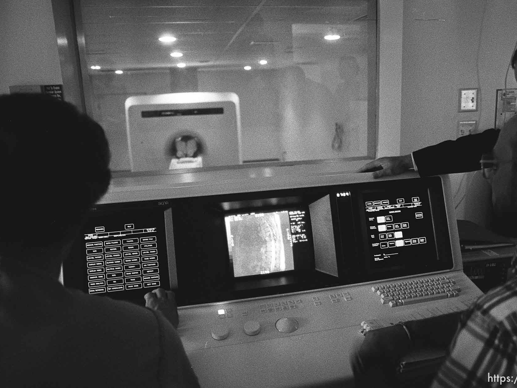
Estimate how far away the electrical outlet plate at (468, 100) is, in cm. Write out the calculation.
Endpoints: (468, 88), (468, 112)
Real size ~ 12.8 cm
Apparent size = 112 - 88 = 24 px
Focal length ~ 390 px
Distance from the camera = focal length * real size / apparent size = 390 * 12.8 / 24 = 208.0 cm
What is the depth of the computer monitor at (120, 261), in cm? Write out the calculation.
Endpoints: (63, 265), (176, 264)
Real size ~ 34.0 cm
Apparent size = sqrt((176 - 63)**2 + (265 - 264)**2) = 113 px
Distance from the camera = focal length * real size / apparent size = 390 * 34.0 / 113 = 117.3 cm
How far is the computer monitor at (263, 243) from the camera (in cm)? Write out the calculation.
Endpoints: (227, 247), (311, 236)
Real size ~ 27.5 cm
Apparent size = sqrt((311 - 227)**2 + (247 - 236)**2) = 85 px
Distance from the camera = focal length * real size / apparent size = 390 * 27.5 / 85 = 126.2 cm
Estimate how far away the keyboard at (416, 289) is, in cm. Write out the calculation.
Endpoints: (379, 297), (457, 284)
Real size ~ 25.6 cm
Apparent size = sqrt((457 - 379)**2 + (297 - 284)**2) = 79 px
Distance from the camera = focal length * real size / apparent size = 390 * 25.6 / 79 = 126.4 cm
